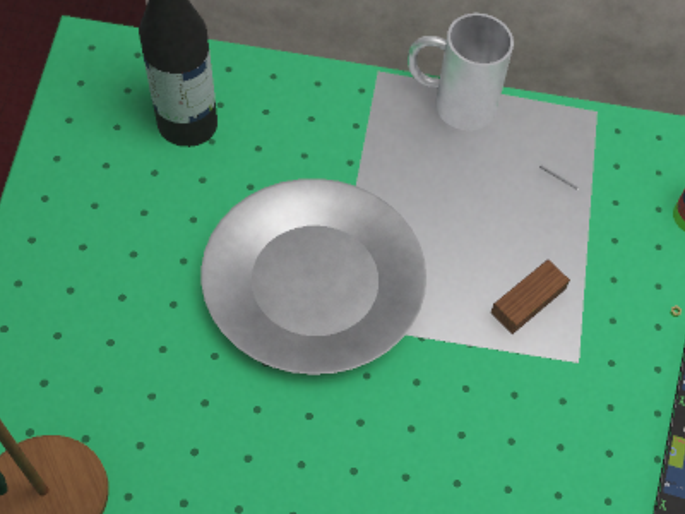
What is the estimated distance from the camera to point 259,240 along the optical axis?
3.523 feet

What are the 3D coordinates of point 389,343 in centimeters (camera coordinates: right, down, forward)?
(4.4, 8.1, 101.1)

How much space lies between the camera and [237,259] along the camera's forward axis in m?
1.059

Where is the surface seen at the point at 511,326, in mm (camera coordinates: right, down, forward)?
(162, 67, 1030)

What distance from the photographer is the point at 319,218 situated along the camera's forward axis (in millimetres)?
1089

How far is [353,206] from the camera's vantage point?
1.089 metres

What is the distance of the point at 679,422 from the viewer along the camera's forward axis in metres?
0.987

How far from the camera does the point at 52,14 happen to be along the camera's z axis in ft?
7.173

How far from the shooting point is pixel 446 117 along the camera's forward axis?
1.155 metres

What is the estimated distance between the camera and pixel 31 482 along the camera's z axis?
35.64 inches
